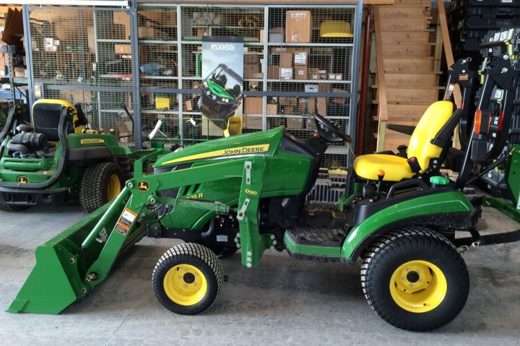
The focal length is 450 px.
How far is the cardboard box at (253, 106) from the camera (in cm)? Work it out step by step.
Edge pixels: (243, 105), (262, 105)
Physical size ≈ 29.5 cm
Size in pixels = 262 - 243 = 19 px
Distance = focal length · physical size / size in pixels = 450 · 29.5 / 19 = 698.7 cm
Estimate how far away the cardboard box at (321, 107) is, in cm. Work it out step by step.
Edge pixels: (322, 97), (321, 115)
Physical size ≈ 28.1 cm
Size in pixels = √((322 - 321)² + (115 - 97)²) = 18 px
Distance = focal length · physical size / size in pixels = 450 · 28.1 / 18 = 702.5 cm
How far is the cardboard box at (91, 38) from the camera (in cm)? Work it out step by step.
Edge pixels: (90, 26), (92, 52)
Physical size ≈ 40.4 cm
Size in pixels = √((92 - 90)² + (52 - 26)²) = 26 px
Distance = focal length · physical size / size in pixels = 450 · 40.4 / 26 = 699.2 cm
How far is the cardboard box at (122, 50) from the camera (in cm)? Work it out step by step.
Edge pixels: (114, 49), (131, 49)
Physical size ≈ 25.8 cm
Size in pixels = 131 - 114 = 17 px
Distance = focal length · physical size / size in pixels = 450 · 25.8 / 17 = 682.9 cm
